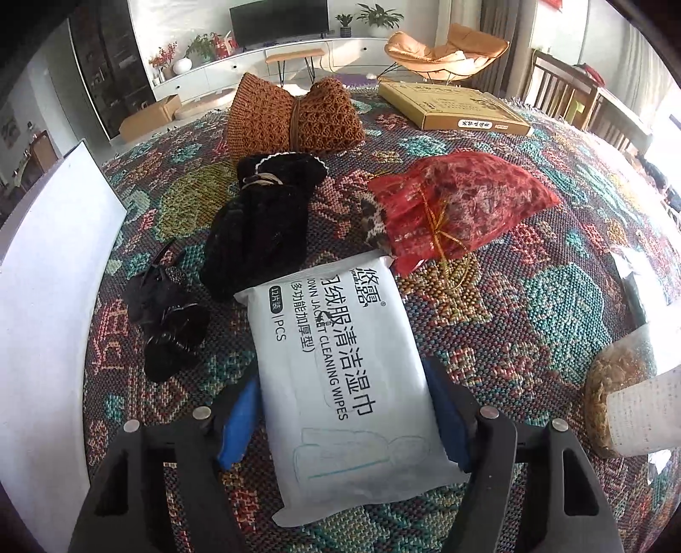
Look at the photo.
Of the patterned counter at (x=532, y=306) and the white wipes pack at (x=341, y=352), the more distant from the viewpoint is the patterned counter.
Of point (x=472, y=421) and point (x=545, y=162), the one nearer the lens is point (x=472, y=421).
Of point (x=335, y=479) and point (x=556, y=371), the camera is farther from point (x=556, y=371).
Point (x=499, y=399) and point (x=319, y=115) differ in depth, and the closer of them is point (x=499, y=399).
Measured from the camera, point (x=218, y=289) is 12 cm away.
